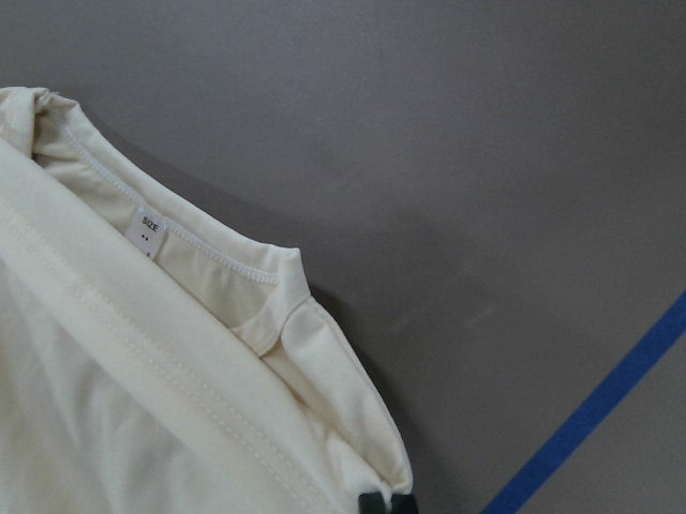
Given point (229, 111) and point (578, 321), the farther one from the lens is point (229, 111).
